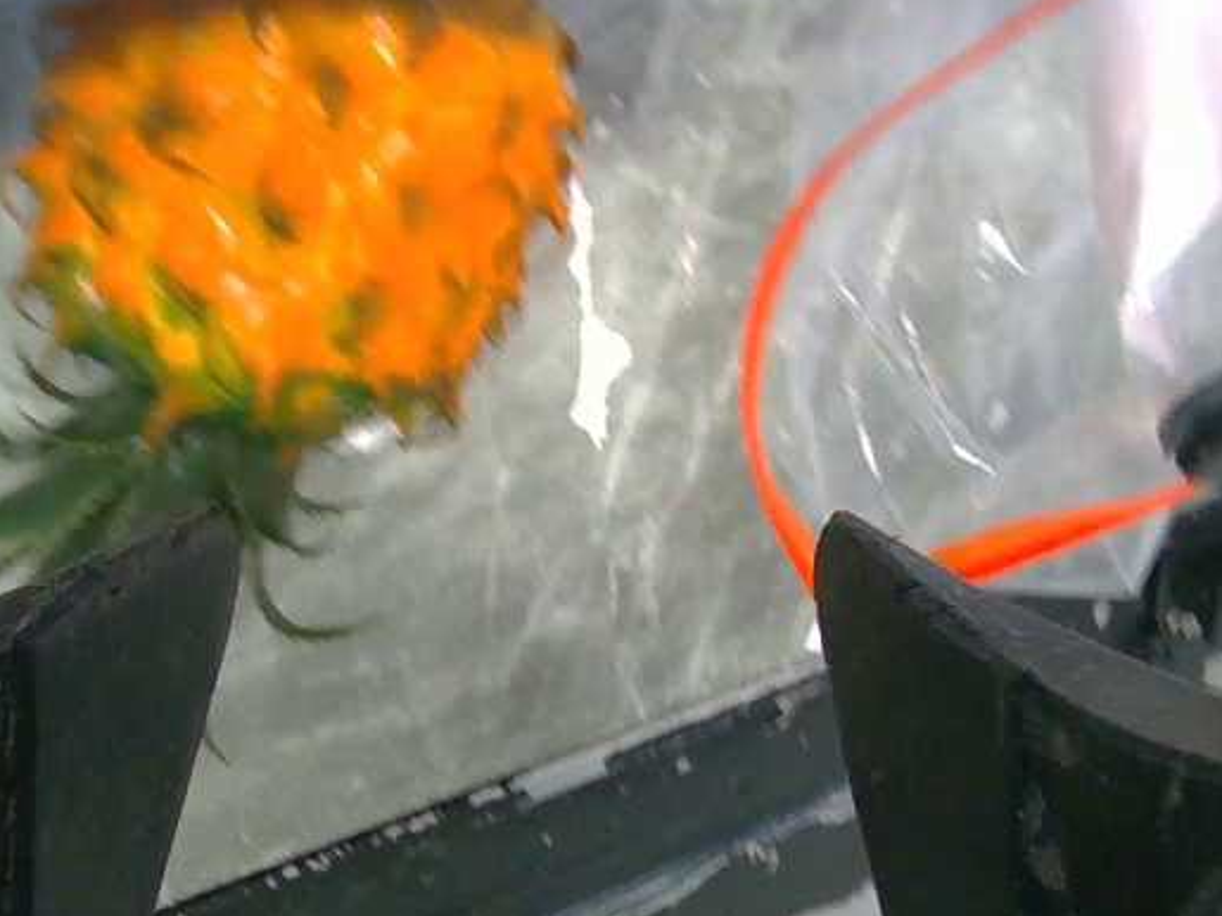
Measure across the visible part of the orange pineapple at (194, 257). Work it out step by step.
True span ≈ 7.9 cm
Opposite edges: (35, 209), (484, 347)
Span in pixels = √((484 − 35)² + (347 − 209)²) = 470 px
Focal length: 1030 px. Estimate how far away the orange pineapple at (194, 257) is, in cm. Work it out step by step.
Depth = focal length × true span ÷ span in pixels = 1030 × 7.9 ÷ 470 = 17.3 cm
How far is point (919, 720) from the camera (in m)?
0.10
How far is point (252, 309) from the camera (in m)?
0.17
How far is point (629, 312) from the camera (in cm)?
30.4
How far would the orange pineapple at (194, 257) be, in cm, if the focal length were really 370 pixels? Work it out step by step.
Depth = focal length × true span ÷ span in pixels = 370 × 7.9 ÷ 470 = 6.2 cm
